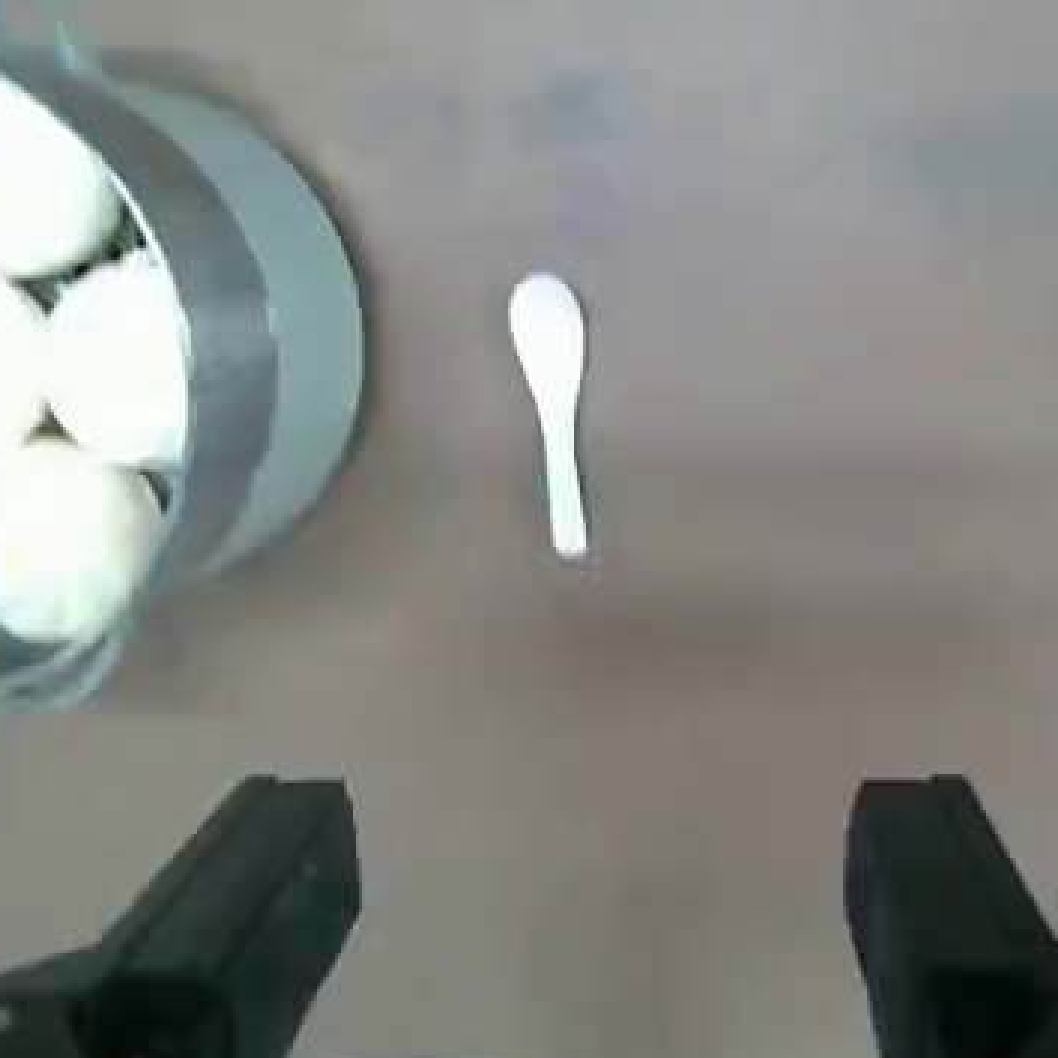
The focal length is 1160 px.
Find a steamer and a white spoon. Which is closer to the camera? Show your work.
Steamer: at (261, 357), depth ≈ 44.7 cm
White spoon: at (551, 404), depth ≈ 59.5 cm
Comparison: 44.7 < 59.5
Answer: steamer
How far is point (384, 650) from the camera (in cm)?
62.6
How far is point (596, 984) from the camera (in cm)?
65.8
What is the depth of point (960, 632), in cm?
61.8
